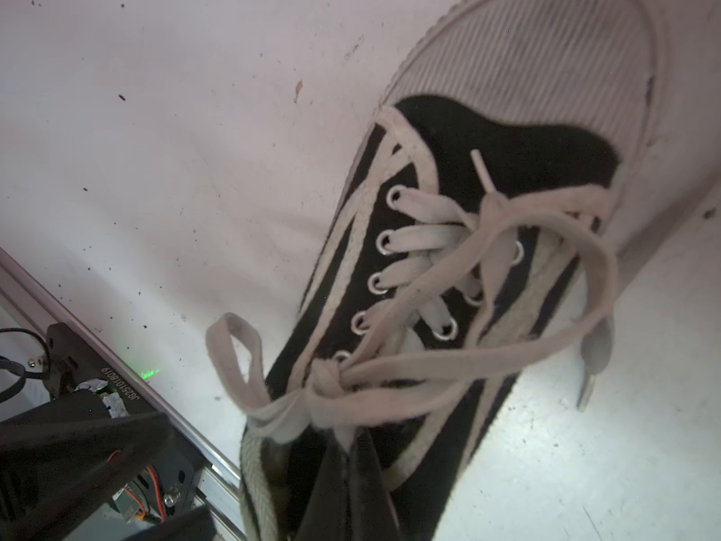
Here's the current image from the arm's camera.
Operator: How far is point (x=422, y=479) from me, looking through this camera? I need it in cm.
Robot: The depth is 9.1cm.
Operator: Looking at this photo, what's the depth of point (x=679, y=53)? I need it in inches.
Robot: About 4.3in.
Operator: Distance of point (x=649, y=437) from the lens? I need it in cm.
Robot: Close to 12.7cm.
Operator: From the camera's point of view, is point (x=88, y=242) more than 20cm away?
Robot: Yes.
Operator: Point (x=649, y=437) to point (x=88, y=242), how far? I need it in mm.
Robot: 381mm or so.
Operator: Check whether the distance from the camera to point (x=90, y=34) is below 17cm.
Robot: No.
